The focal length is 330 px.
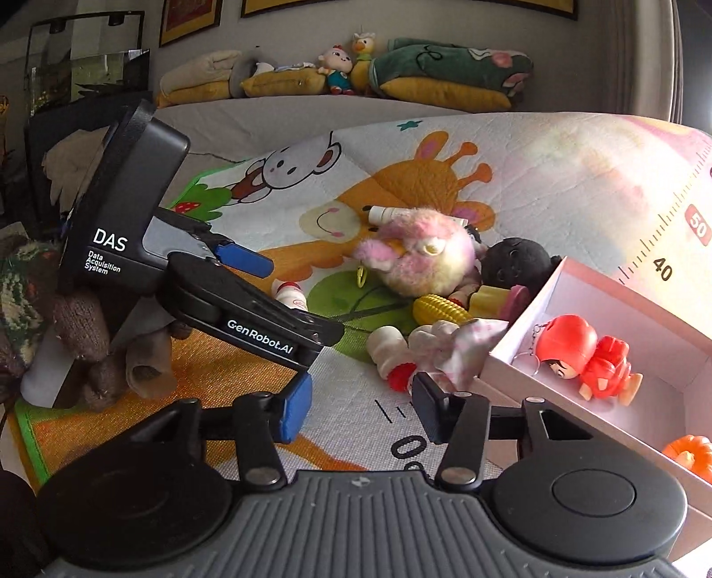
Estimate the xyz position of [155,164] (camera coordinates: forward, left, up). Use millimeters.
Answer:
(103, 80, 53)

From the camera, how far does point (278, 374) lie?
219mm

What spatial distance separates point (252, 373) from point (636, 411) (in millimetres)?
310

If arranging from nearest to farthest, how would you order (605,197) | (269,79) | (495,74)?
(605,197)
(495,74)
(269,79)

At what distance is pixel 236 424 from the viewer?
75mm

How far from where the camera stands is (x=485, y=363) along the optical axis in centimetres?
15.4

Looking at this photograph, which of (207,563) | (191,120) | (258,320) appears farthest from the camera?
(191,120)

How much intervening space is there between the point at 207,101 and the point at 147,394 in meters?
1.75

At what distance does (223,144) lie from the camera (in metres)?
1.34

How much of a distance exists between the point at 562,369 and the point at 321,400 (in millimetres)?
182

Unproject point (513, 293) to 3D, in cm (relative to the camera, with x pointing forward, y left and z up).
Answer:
(23.4, -11.6, 0.6)

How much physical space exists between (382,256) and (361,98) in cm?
101.9

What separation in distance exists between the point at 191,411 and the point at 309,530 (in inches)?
2.03

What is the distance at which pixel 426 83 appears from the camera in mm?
880

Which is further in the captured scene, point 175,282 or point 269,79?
point 269,79

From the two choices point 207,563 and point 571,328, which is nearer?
point 207,563

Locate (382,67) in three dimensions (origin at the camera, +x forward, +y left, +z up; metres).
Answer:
(0.926, -0.072, 0.791)

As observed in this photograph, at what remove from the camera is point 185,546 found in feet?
0.11

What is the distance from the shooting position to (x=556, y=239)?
0.35 meters

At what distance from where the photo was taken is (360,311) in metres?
0.29

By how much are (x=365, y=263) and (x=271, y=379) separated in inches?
4.59

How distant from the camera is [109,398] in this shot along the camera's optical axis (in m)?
0.15

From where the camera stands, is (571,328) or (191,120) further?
(191,120)
